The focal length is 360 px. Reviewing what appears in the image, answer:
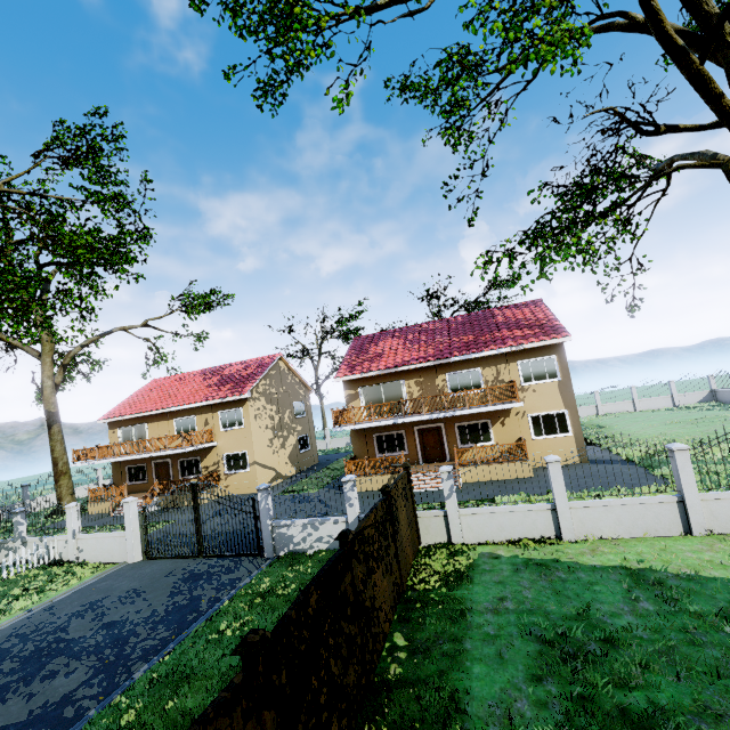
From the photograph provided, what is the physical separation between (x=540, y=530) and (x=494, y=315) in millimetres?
16458

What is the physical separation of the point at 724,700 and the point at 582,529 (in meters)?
5.65

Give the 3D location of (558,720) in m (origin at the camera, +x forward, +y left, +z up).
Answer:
(5.11, -2.70, -4.97)

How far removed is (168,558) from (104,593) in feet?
8.50

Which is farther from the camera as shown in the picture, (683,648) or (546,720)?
(683,648)

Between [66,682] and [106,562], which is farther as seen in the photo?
[106,562]

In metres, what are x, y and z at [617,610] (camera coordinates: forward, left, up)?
(7.09, -4.90, -4.77)

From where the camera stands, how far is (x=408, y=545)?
1033 cm

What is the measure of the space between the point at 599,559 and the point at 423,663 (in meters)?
5.43

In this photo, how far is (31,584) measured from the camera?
13836 mm

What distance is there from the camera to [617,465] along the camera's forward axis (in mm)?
17844

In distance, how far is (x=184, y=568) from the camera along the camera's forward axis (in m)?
13.2

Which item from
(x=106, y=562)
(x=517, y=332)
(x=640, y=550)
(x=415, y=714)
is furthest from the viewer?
(x=517, y=332)

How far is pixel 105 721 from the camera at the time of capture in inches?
251

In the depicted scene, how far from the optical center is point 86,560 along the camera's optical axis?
617 inches

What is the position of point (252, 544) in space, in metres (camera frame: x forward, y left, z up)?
(14.78, 4.55, -7.28)

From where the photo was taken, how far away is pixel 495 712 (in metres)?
5.34

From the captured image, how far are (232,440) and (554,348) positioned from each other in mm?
21502

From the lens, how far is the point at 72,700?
7273 mm

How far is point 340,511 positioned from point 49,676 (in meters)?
11.0

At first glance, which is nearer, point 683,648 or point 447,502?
point 683,648

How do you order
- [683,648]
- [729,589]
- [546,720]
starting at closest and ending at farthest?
[546,720]
[683,648]
[729,589]

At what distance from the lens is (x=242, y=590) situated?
35.0 ft
